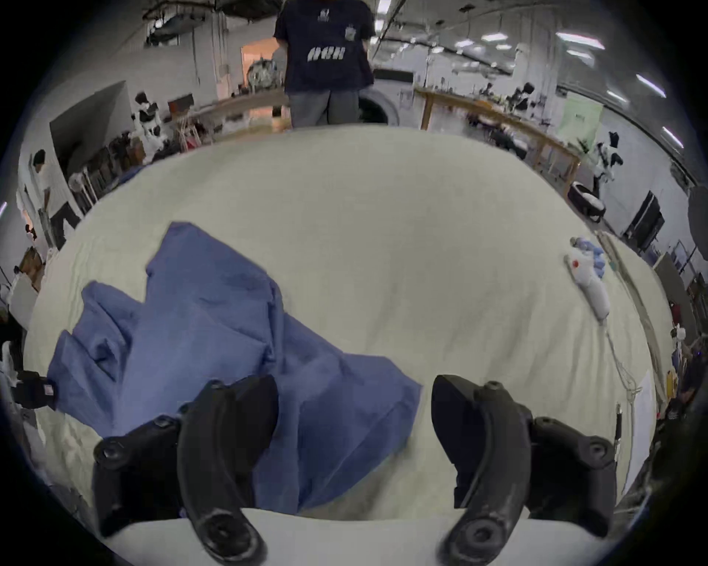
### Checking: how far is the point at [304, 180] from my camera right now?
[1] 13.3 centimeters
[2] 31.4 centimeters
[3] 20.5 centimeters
2

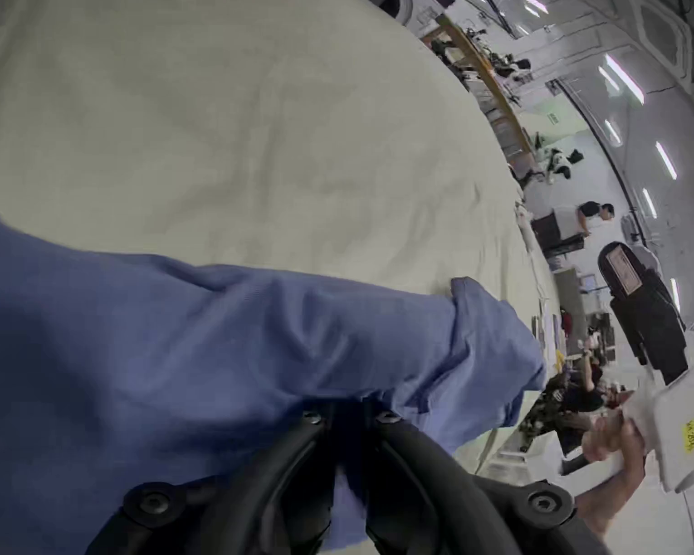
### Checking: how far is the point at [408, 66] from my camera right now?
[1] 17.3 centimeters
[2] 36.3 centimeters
2

